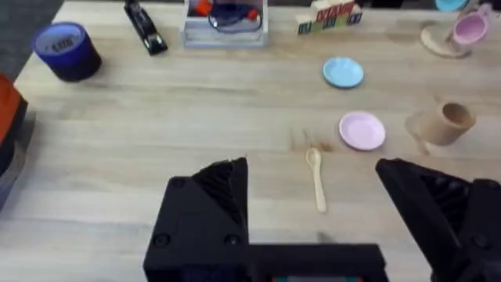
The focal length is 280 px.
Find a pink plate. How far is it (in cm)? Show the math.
Position in the image: (362, 132)
Opposite edges: (339, 130), (384, 130)
Span in the image = 384 − 339 = 45 px
Actual span ≈ 7.9 cm
Depth = focal length × actual span ÷ span in the image = 280 × 7.9 ÷ 45 = 49.2 cm
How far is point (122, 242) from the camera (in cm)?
41.6
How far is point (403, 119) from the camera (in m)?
0.524
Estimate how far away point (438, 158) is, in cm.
48.2
